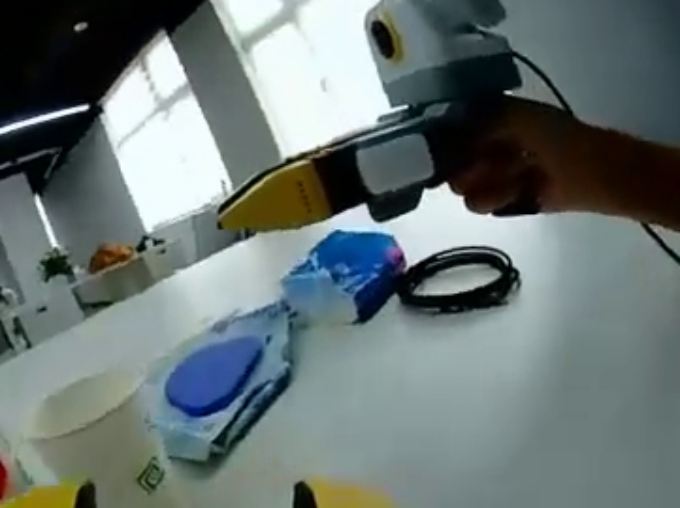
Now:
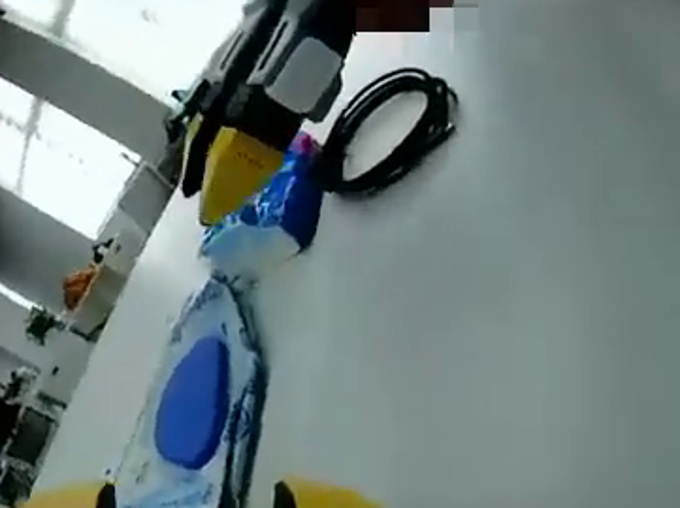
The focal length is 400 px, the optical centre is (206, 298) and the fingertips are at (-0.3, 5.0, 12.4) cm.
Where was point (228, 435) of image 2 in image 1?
[243, 401]
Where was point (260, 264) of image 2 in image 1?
[321, 315]
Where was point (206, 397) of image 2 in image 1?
[229, 375]
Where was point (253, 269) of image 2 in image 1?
[310, 316]
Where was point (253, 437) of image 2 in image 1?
[260, 411]
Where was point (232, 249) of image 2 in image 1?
[305, 292]
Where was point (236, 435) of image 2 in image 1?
[249, 403]
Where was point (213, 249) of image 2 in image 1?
[292, 283]
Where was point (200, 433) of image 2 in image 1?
[211, 394]
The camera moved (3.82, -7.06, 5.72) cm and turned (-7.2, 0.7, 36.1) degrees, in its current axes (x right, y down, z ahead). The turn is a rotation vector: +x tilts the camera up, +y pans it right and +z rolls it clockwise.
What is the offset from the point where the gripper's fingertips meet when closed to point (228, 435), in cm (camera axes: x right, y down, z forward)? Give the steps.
Match in image 1: (243, 401)
Lens distortion: small
With the camera's turn undone = (243, 401) rotated by (7.2, -0.7, -36.1) degrees = (275, 313)
Parallax in y = 313 - 435 = -122 px
Pixels from centre = 313 - 298 = 15 px
Depth = (focal length * move down - pixels from centre * move ahead) / parallax = (400 * (-7.06) - 15 * 5.72) / (-122) = (-2824 - 85.8) / (-122) = -2909.8 / (-122) = 23.9 cm
Right of the camera ≈ 1.4 cm
Down from the camera ≈ 8.6 cm
From the fingertips = (right, down, depth) - fingertips = (1.4, 8.6, 23.9) - (-0.3, 5.0, 12.4) = (1.7, 3.6, 11.5) cm
Between the fingers? no
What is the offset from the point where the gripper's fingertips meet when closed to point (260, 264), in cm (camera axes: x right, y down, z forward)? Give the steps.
Match in image 1: (321, 315)
Lens distortion: small
With the camera's turn undone = (321, 315) rotated by (7.2, -0.7, -36.1) degrees = (290, 198)
Parallax in y = 198 - 264 = -66 px
Pixels from centre = 198 - 298 = -100 px
Depth = (focal length * move down - pixels from centre * move ahead) / parallax = (400 * (-7.06) - (-100) * 5.72) / (-66) = (-2824 - (-572)) / (-66) = -2252 / (-66) = 34.1 cm
Right of the camera = (x - centre x) * depth / focal length = (260 - 206) * 34.1 / 400 = 4.6 cm
Down from the camera = (y - centre y) * depth / focal length = (264 - 298) * 34.1 / 400 = -2.9 cm
From the fingertips = (right, down, depth) - fingertips = (4.6, -2.9, 34.1) - (-0.3, 5.0, 12.4) = (4.9, -7.9, 21.7) cm
Between the fingers? no
